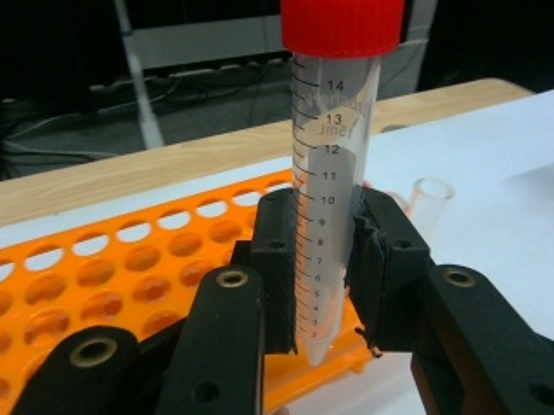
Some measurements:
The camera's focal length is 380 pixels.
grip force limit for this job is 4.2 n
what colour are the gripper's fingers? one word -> black
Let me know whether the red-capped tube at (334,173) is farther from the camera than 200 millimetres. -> no
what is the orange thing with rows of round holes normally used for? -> holding tubes upright
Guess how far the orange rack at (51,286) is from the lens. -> around 184 millimetres
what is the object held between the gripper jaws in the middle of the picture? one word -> tube
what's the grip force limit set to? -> 4.2 n
